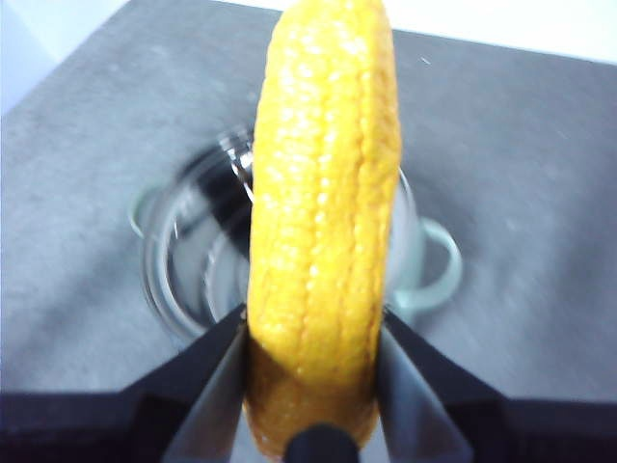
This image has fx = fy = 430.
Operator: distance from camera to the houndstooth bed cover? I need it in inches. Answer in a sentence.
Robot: This image doesn't seem to have a houndstooth bed cover in it.
Operator: Say the depth of the yellow corn. I need it in inches. Answer in a sentence.
Robot: Its depth is about 3.8 inches.
Operator: Measure how far the spot at 35,267 and the spot at 507,271 are from each other. I need it in inches. Answer in a sentence.
Robot: It comes to 22.8 inches.
